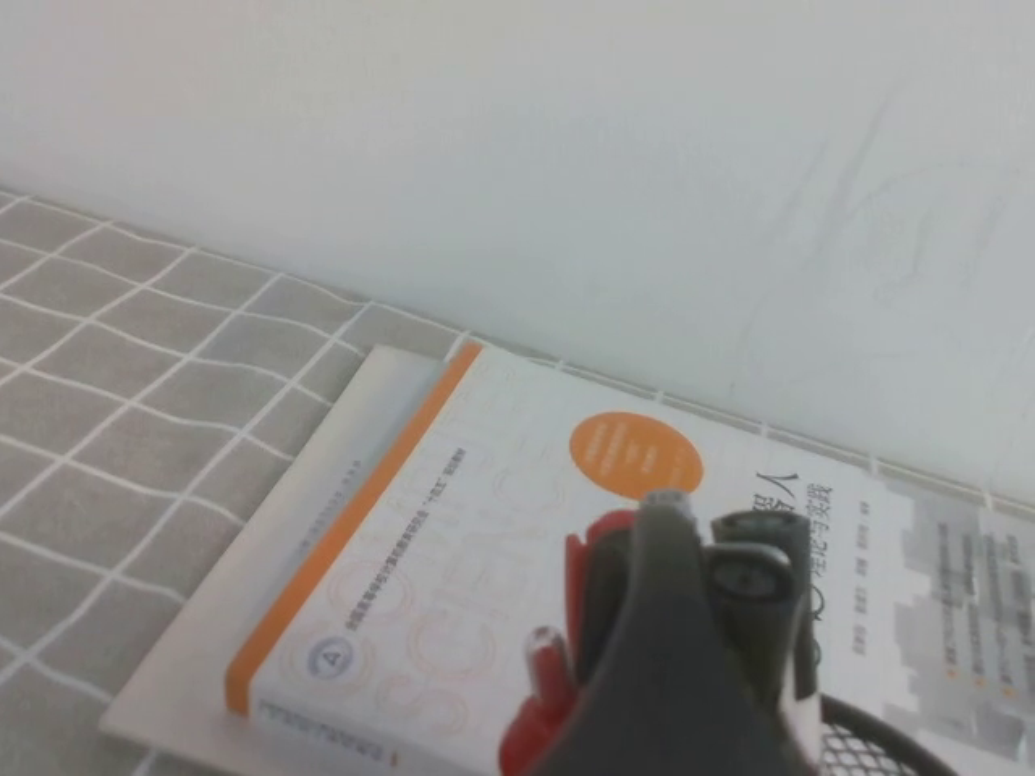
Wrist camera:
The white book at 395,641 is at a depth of 11.2 in.
